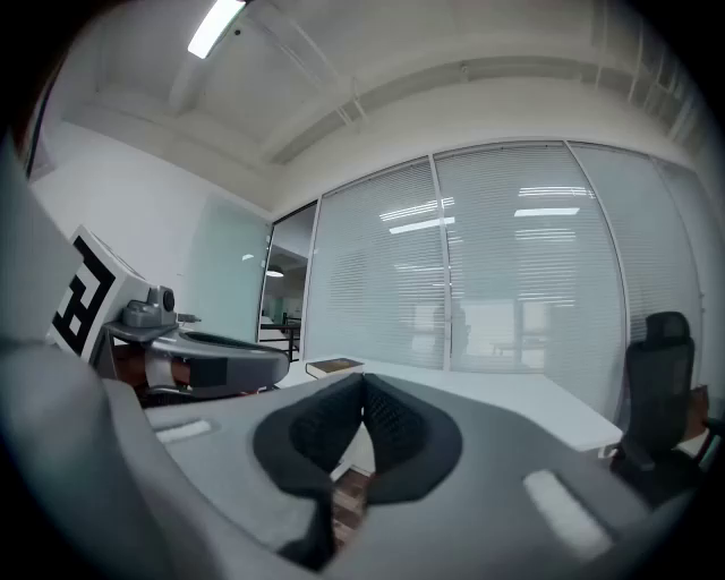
Q1. How far is the surface at (x=429, y=153) located from the surface at (x=349, y=312)? Tell me briefly.
A1. 141.7 cm

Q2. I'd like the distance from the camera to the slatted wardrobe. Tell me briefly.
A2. I can't find the slatted wardrobe in this picture.

Q3. How far is it from the surface at (x=449, y=204) over to the surface at (x=317, y=309)? Tell me briefly.
A3. They're about 129.1 cm apart.

Q4. How far into the scene is the dark book, counting from the camera? Tell me briefly.
A4. About 68.7 cm from the camera.

